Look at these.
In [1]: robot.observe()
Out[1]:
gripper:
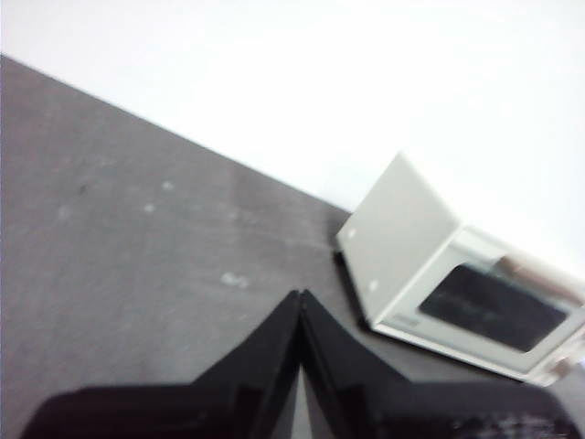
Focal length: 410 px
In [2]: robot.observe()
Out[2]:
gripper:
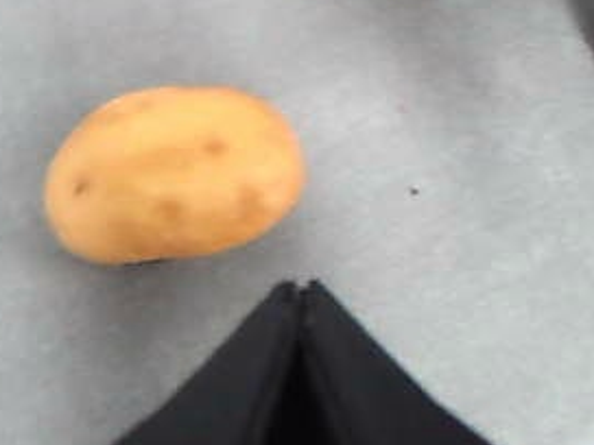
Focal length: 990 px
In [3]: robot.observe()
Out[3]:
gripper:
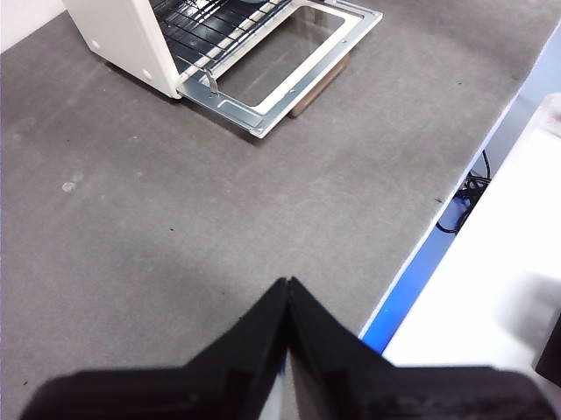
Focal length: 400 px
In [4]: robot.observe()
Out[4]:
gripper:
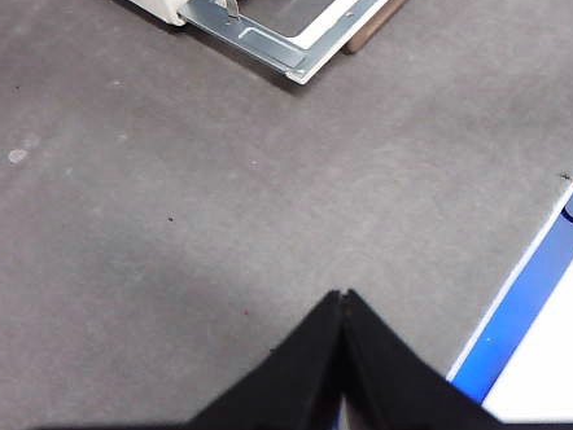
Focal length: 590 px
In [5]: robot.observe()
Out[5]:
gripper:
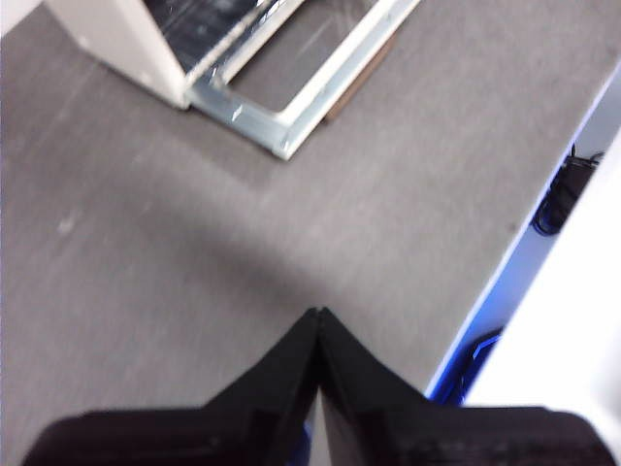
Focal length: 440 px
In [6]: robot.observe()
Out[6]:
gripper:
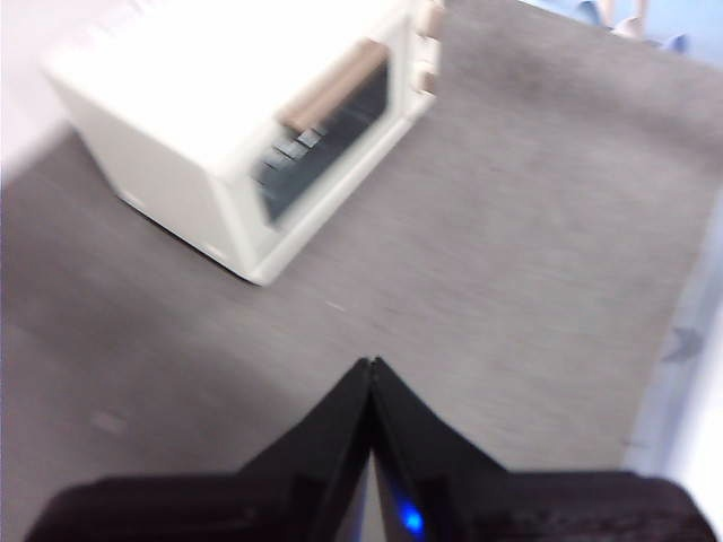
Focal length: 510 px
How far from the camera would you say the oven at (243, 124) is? 41.2 centimetres
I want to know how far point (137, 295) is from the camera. 56.6 centimetres
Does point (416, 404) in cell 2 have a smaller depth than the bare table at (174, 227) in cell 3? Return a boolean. true
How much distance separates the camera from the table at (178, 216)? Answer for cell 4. 50.5 centimetres
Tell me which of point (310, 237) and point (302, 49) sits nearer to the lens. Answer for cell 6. point (302, 49)
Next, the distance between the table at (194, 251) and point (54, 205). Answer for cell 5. 19.5 centimetres
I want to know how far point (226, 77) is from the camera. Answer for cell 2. 41.1 centimetres
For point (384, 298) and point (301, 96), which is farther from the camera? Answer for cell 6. point (384, 298)
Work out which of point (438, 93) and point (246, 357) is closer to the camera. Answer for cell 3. point (246, 357)
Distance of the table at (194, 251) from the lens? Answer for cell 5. 46.8 centimetres
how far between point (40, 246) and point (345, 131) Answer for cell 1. 54.5 centimetres
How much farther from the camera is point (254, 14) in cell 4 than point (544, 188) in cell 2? 20.6 centimetres
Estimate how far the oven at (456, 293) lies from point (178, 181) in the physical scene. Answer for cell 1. 40.9 centimetres
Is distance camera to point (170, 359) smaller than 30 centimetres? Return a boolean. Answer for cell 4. false
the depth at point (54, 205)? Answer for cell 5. 52.3 centimetres
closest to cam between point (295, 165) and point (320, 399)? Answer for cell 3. point (320, 399)
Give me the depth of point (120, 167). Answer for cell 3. 55.0 centimetres
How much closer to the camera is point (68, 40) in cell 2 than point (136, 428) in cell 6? 7.1 centimetres
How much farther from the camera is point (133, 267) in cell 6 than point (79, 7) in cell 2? 16.7 centimetres
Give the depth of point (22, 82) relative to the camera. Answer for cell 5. 62.1 centimetres
